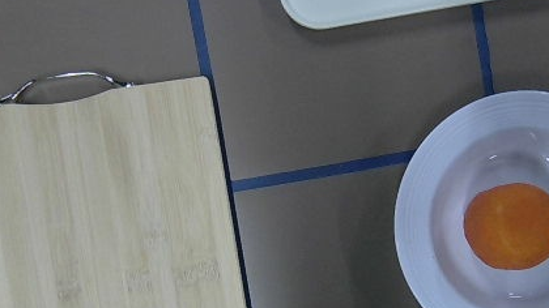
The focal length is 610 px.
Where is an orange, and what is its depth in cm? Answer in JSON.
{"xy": [513, 226], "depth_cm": 46.4}
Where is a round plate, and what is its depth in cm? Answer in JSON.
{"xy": [439, 282], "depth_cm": 50.8}
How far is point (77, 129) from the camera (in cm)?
50.6
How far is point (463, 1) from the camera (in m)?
0.528
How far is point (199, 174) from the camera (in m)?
0.512
